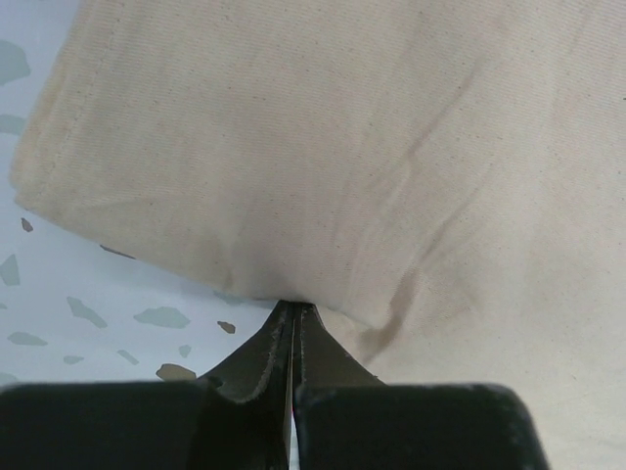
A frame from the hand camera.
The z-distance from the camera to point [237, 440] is 4.7 centimetres.
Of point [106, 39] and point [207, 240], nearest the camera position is point [106, 39].
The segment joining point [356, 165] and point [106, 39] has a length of 7.5 centimetres.
